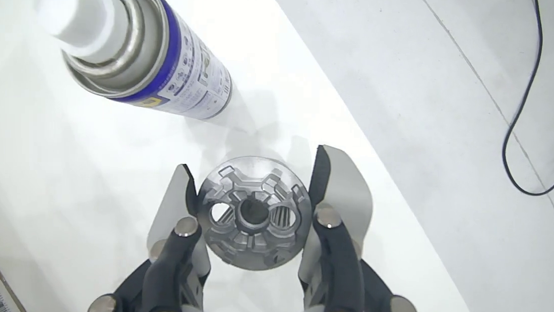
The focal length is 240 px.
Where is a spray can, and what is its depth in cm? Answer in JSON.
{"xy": [150, 49], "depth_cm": 7.9}
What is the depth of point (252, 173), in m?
0.11
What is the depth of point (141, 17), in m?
0.08
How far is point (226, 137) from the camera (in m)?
0.18
